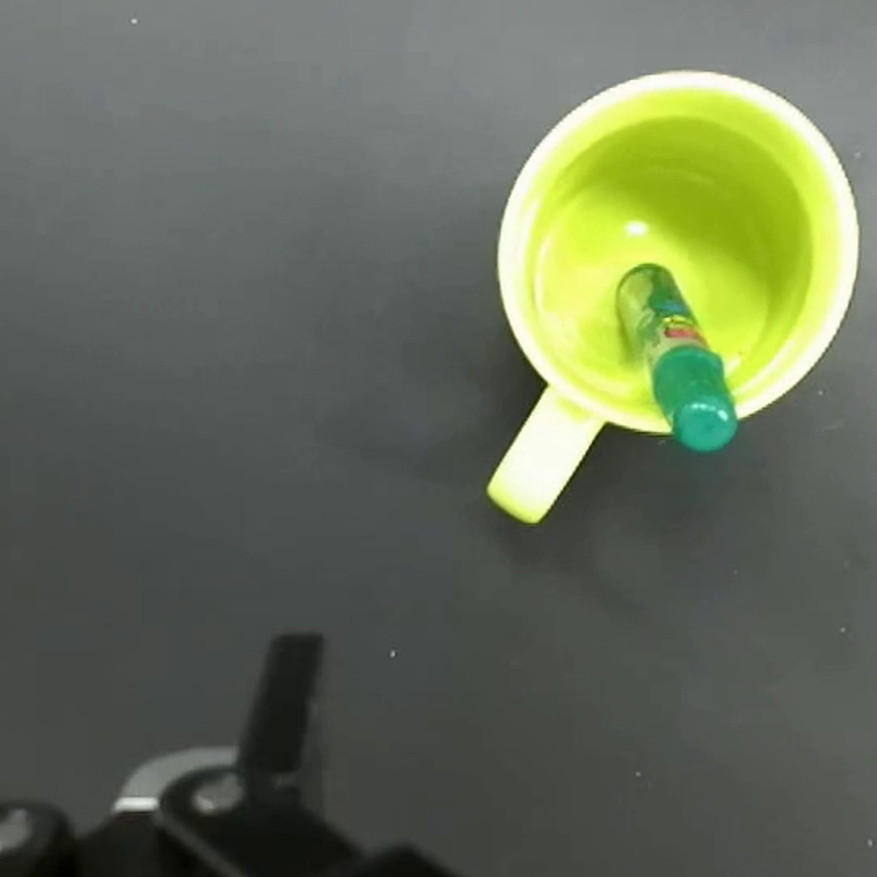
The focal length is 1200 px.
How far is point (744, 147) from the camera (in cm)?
31.7
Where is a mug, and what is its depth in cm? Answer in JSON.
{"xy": [745, 215], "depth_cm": 36.6}
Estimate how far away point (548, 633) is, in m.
0.405
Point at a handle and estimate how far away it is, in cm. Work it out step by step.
Position in the image: (545, 458)
Endpoints: (508, 514), (574, 406)
Size in pixels = sqrt((574 - 508)**2 + (514 - 406)**2) = 127 px
Real size ~ 3.5 cm
Distance from the camera = focal length * real size / size in pixels = 1200 * 3.5 / 127 = 33.1 cm
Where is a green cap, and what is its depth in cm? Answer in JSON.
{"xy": [693, 401], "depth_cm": 26.7}
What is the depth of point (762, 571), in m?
0.395
